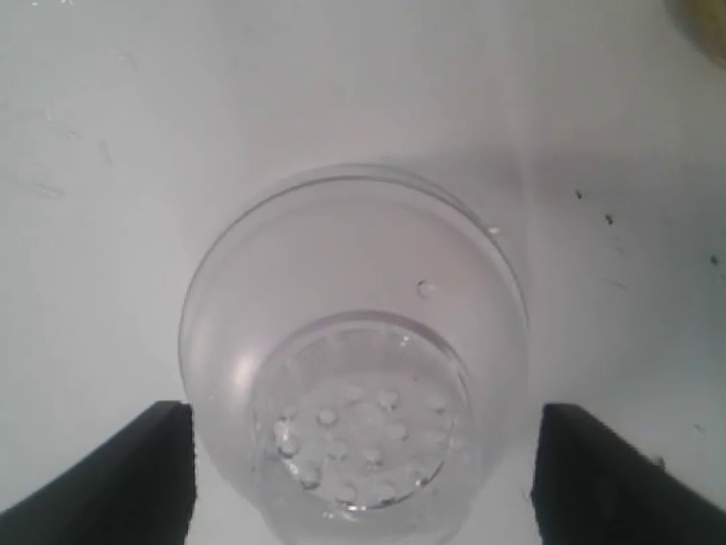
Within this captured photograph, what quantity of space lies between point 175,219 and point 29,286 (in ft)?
0.15

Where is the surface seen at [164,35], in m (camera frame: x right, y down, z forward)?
(-0.051, -0.061, 0.171)

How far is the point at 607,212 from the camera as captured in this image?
187 millimetres

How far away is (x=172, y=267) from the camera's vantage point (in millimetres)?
183

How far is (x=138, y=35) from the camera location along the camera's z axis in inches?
6.70

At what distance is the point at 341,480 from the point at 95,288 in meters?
0.09

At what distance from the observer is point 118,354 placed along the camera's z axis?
188mm

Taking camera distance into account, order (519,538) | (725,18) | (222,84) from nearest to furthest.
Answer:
(725,18), (222,84), (519,538)

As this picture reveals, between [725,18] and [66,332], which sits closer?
[725,18]

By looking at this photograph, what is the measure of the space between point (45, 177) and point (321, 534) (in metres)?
0.12

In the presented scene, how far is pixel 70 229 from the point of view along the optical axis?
180 millimetres

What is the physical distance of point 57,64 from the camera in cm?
17.1

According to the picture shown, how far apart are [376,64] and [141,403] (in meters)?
0.12

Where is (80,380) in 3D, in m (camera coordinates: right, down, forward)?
(-0.080, 0.031, 0.189)

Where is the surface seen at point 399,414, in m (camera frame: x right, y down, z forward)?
(0.007, 0.028, 0.131)

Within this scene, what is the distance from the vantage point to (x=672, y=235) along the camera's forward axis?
189mm

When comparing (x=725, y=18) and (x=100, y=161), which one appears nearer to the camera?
(x=725, y=18)

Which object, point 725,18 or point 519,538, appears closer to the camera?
point 725,18

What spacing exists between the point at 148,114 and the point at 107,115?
10 mm

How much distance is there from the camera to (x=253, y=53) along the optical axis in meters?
0.17

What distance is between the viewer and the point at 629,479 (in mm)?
90

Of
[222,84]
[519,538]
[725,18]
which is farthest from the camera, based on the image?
[519,538]

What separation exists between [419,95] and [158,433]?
114 mm
